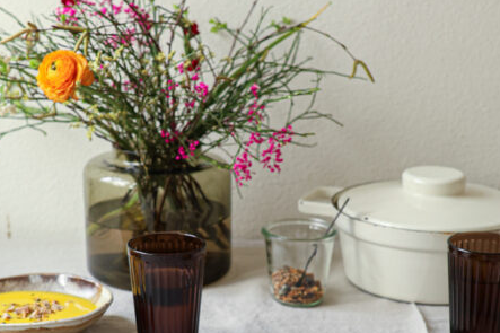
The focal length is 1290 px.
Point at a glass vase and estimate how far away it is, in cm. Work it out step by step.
Pixel: (154, 212)
Edge pixels: (86, 212), (231, 212)
Span in the image = 231 − 86 = 145 px
Real span ≈ 17.0 cm
Depth = focal length × real span / span in the image = 1290 × 17.0 / 145 = 151.2 cm
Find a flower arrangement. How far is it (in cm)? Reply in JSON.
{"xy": [149, 68], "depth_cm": 148.6}
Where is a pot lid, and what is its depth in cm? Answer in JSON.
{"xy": [435, 201], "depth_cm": 148.8}
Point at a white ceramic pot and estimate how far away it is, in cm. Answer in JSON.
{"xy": [422, 227], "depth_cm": 143.9}
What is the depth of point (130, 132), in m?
1.457
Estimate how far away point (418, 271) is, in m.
1.473
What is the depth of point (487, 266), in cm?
134.1
